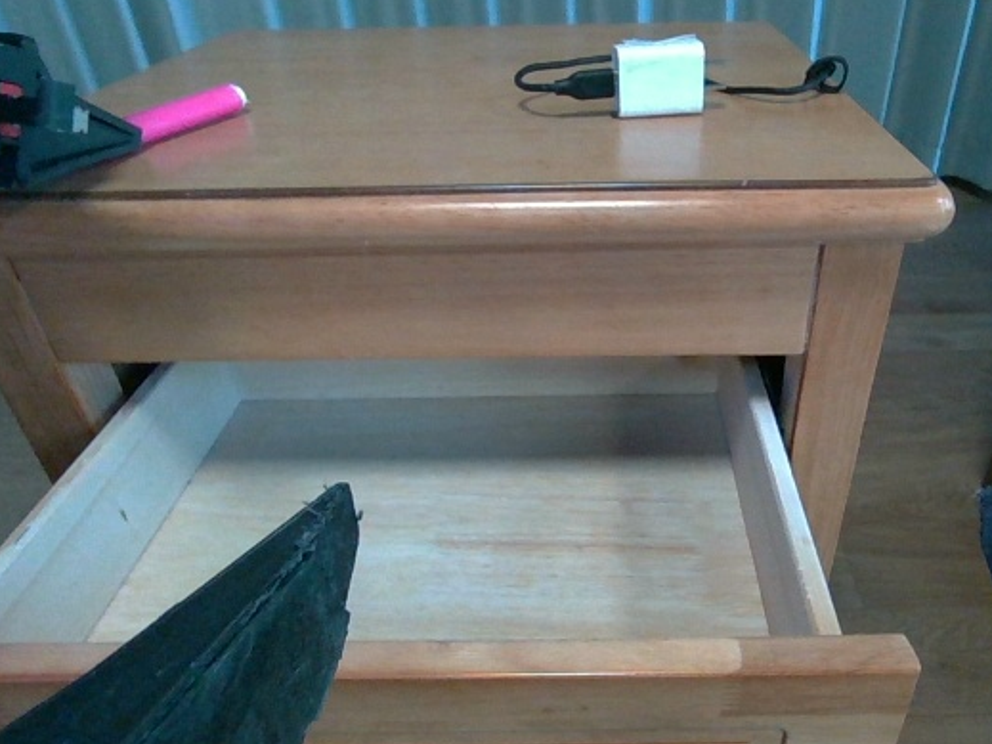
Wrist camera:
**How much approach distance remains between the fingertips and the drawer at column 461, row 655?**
The gripper's remaining advance to be level with the drawer at column 461, row 655 is 81 mm.

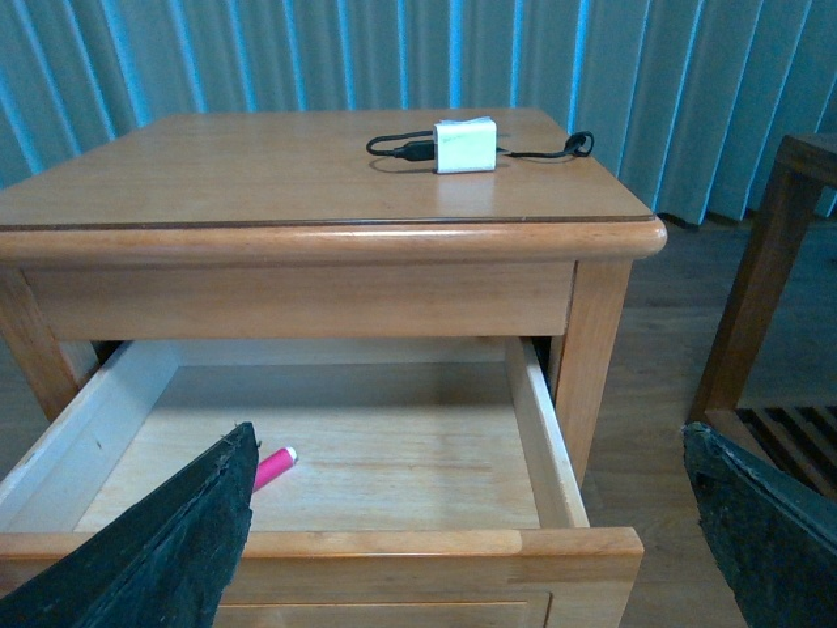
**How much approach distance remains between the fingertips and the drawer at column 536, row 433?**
The gripper's remaining advance to be level with the drawer at column 536, row 433 is 203 mm.

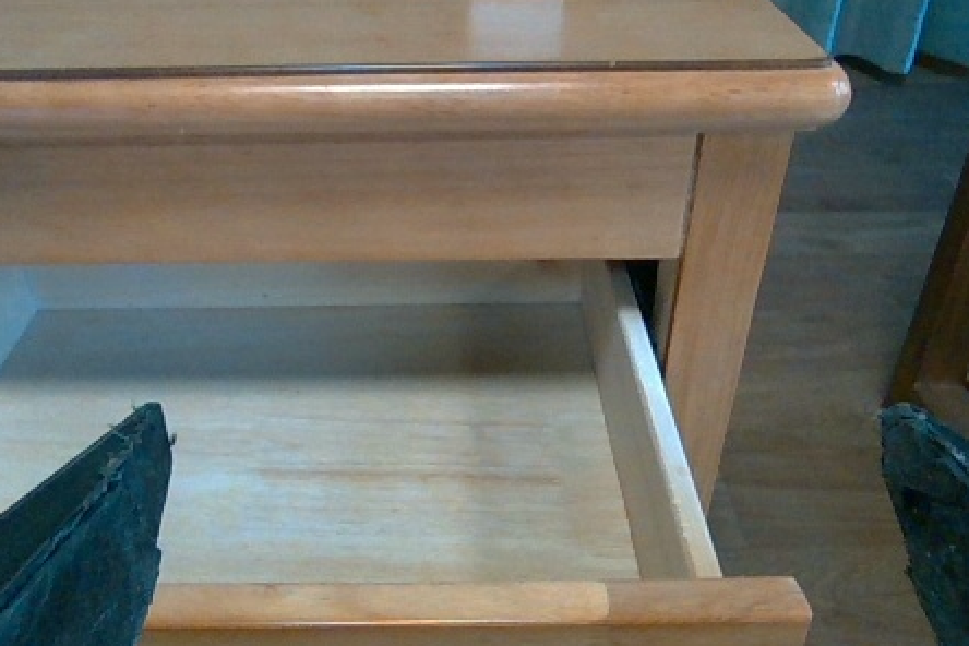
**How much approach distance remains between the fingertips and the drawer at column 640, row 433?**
The gripper's remaining advance to be level with the drawer at column 640, row 433 is 194 mm.

